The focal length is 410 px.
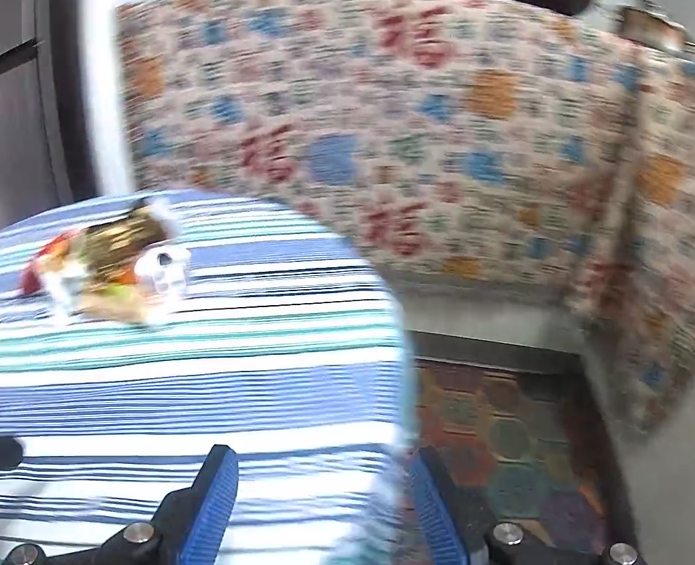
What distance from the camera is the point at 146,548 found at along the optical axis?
0.061 meters

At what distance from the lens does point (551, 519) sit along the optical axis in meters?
0.610

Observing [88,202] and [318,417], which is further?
[88,202]

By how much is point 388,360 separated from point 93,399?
21.7 cm

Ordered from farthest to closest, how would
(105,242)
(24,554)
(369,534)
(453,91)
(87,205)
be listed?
(453,91) > (87,205) > (105,242) > (369,534) > (24,554)

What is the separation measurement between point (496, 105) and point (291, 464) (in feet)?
2.136

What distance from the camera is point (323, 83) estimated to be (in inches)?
25.44

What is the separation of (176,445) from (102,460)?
4.9 centimetres

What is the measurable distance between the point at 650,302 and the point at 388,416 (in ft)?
1.821

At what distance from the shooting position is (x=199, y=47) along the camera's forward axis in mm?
622

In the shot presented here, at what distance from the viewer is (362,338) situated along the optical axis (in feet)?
1.033

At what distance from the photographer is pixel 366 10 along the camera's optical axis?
1.855ft

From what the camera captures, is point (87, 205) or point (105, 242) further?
point (87, 205)

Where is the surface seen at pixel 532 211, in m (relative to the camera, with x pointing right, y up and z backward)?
(0.349, 0.143, -0.709)

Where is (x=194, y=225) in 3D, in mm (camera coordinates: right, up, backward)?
(-191, 77, -485)

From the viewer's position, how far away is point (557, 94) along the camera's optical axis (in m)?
0.589

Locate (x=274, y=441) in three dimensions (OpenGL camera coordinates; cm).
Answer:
(-4.3, -9.3, -22.3)

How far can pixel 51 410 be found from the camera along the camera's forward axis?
0.713 ft

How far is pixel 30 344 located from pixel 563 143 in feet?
2.661

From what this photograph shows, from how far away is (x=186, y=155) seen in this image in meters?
0.741

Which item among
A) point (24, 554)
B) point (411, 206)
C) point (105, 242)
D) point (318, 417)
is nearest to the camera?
point (24, 554)

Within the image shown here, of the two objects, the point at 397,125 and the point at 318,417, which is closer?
the point at 318,417

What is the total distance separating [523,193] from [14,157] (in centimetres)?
114.5
